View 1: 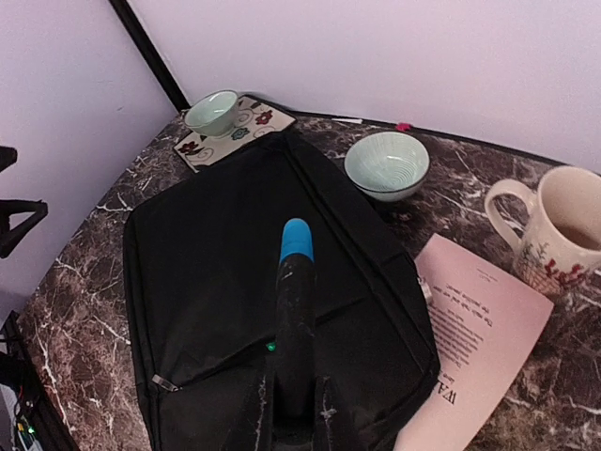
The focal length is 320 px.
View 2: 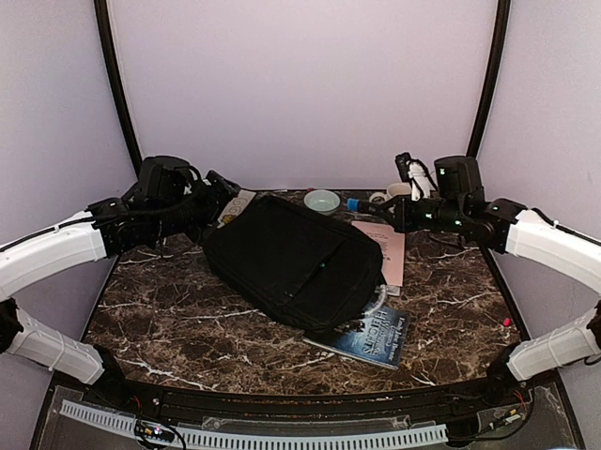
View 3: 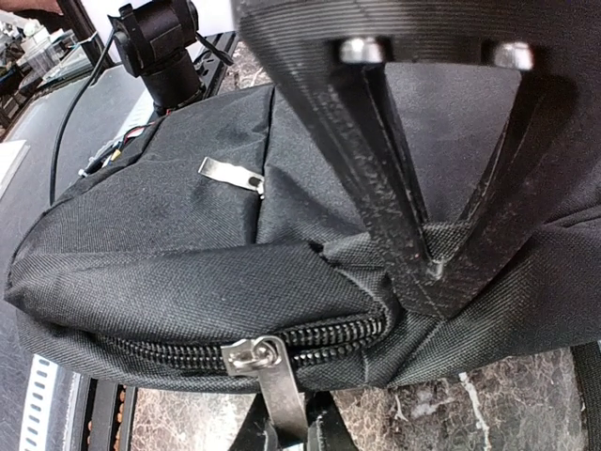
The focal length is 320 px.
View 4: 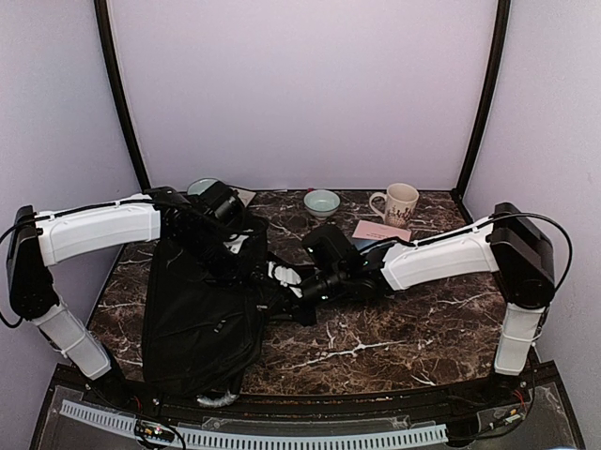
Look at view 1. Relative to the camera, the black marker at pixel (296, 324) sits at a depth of 10 centimeters.
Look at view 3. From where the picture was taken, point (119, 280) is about 8 centimeters away.
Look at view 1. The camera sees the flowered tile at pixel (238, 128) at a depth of 63 centimeters.
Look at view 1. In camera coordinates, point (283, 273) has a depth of 13 centimeters.
